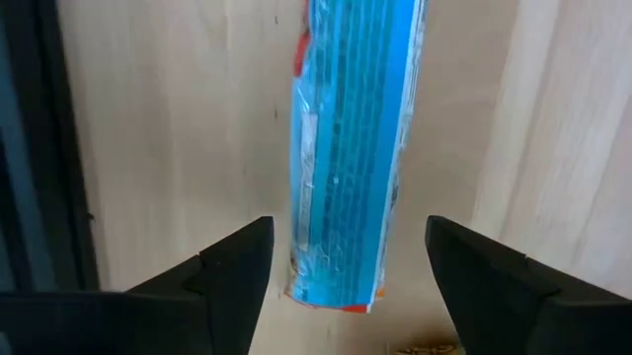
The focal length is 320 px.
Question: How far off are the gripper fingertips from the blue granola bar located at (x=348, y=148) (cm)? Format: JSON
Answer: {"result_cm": 3.4}

